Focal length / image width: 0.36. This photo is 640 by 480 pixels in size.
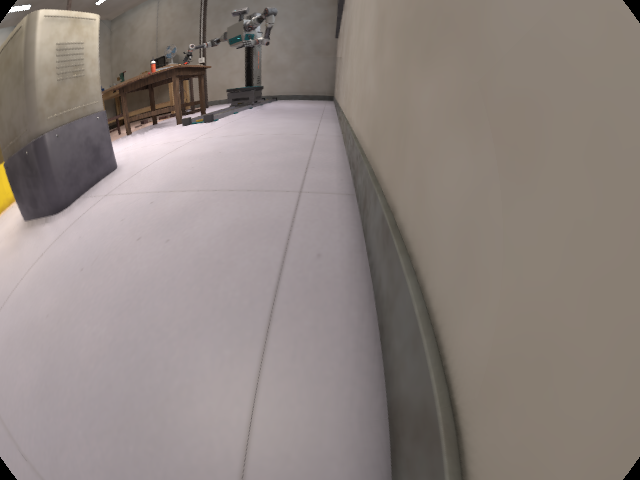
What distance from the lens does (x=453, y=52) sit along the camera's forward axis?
0.304ft

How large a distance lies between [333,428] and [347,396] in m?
0.032

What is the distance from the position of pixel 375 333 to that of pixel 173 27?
17.319ft

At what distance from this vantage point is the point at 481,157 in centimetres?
8.8

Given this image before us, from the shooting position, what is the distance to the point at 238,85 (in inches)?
126.81

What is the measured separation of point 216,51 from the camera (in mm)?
2796

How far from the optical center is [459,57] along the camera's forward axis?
8.8cm

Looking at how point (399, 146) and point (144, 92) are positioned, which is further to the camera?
point (144, 92)

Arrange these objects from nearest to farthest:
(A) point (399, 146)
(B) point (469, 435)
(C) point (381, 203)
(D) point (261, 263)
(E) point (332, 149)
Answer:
(B) point (469, 435) → (A) point (399, 146) → (C) point (381, 203) → (D) point (261, 263) → (E) point (332, 149)

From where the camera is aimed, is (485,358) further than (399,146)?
No

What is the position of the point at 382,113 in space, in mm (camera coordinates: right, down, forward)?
(87, -175, 283)

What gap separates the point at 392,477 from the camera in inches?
4.11

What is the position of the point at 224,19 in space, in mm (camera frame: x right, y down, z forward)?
(-1610, -3718, 2426)

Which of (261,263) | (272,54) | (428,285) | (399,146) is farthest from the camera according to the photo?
(272,54)

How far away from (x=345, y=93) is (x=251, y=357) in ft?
3.711

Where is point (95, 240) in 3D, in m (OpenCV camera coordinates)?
(-0.453, 0.001, 0.315)

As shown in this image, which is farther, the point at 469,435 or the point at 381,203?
the point at 381,203

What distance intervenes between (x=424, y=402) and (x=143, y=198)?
635 millimetres

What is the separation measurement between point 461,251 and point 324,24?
4.213 m

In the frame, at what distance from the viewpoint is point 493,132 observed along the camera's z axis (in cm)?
7.6

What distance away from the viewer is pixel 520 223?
0.212 feet

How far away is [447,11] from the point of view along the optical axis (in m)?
0.082

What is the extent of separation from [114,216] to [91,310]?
288mm
